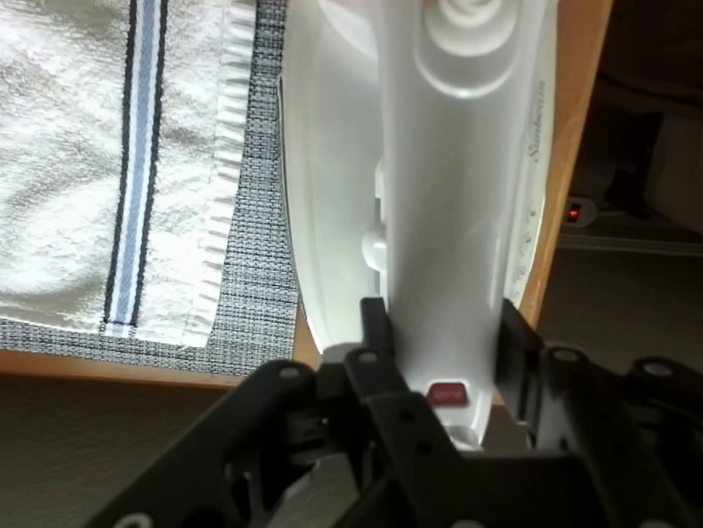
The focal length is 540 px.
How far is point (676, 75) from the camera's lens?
60.0 cm

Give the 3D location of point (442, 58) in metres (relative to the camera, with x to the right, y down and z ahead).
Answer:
(0.021, -0.047, 0.124)

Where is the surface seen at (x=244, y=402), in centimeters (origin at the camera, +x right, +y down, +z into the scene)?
(-2.1, 2.8, 10.7)

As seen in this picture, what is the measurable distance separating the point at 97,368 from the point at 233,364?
0.080m

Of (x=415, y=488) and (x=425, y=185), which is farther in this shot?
(x=425, y=185)

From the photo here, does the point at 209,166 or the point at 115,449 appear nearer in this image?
the point at 209,166

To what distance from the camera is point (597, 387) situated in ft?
0.363

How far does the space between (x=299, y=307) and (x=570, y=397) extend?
206mm

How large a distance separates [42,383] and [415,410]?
293 mm

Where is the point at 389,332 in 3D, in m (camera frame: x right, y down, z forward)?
(0.010, 0.019, 0.146)

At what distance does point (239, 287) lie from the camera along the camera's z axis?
0.951 ft

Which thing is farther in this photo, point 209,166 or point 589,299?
point 589,299

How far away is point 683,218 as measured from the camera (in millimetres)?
625

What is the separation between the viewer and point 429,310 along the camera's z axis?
150 millimetres

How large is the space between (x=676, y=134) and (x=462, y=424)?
0.578 m

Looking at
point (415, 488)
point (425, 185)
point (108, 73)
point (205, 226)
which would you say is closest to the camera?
point (415, 488)

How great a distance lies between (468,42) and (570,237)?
82.0 cm

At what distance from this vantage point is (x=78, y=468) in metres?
0.333

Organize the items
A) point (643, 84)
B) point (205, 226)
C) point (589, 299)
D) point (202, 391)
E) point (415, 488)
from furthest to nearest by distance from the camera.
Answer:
point (589, 299) > point (643, 84) > point (202, 391) > point (205, 226) > point (415, 488)

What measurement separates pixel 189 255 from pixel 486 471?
222 millimetres

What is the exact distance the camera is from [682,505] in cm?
7.5

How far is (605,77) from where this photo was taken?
2.247 feet

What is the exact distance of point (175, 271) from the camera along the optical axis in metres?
0.285
